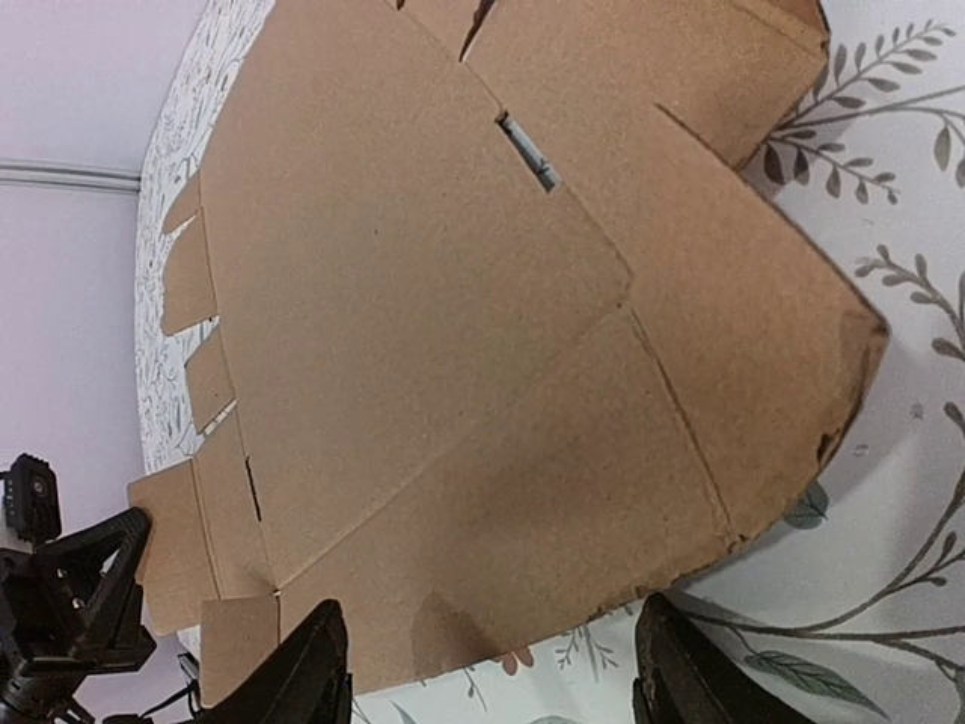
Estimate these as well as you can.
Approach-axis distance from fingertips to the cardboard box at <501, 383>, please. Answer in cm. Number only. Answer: 3.7
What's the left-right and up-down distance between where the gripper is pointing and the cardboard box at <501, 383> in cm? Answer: 0.3 right / 3.5 up
